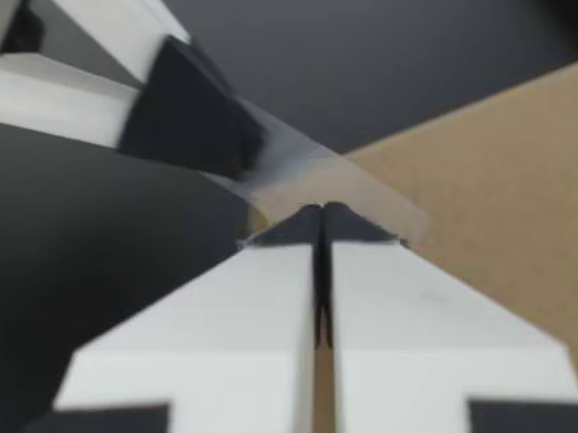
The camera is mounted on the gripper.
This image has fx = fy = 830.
**Judge whether the surface at 208,89 lies more than 70 mm away from the camera. Answer yes or no.**
Yes.

**closest to cam between the surface at 496,161 and the surface at 279,0?**
The surface at 496,161.

**What distance separates the surface at 529,211 from the camera (mm)?**
166 mm.

**Which one is farther, camera-wise: the surface at 122,249 or the surface at 218,336?**
The surface at 122,249.

**Compute the depth of the surface at 201,208 in camera coordinates. [mm]**
305 mm.

